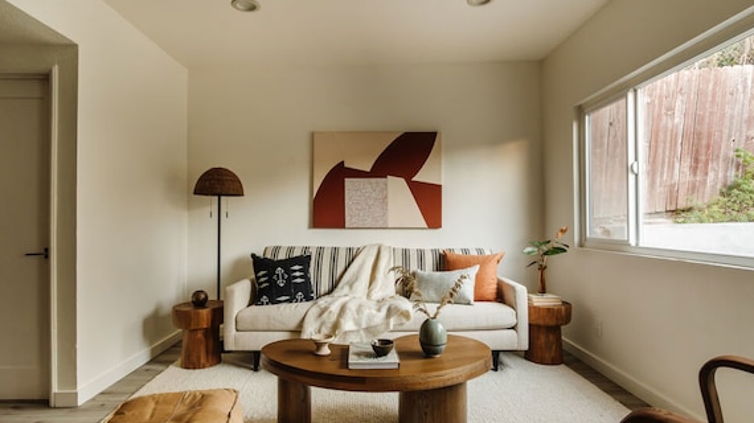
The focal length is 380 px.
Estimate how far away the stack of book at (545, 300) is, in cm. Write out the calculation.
Opposite edges: (528, 300), (562, 300)
True size ≈ 26.5 cm
Apparent size = 562 - 528 = 34 px
Distance = focal length × true size / apparent size = 380 × 26.5 / 34 = 296.2 cm
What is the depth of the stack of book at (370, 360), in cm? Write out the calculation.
Opposite edges: (347, 357), (399, 357)
True size ≈ 24.4 cm
Apparent size = 399 - 347 = 52 px
Distance = focal length × true size / apparent size = 380 × 24.4 / 52 = 178.3 cm
